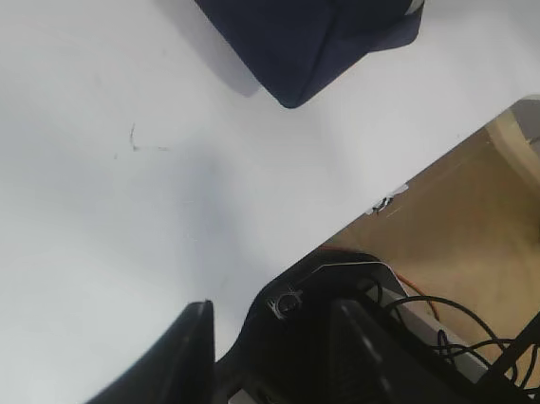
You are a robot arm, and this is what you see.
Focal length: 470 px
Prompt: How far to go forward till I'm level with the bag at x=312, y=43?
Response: 21.1 cm more.

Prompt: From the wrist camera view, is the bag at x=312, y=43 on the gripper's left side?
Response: no

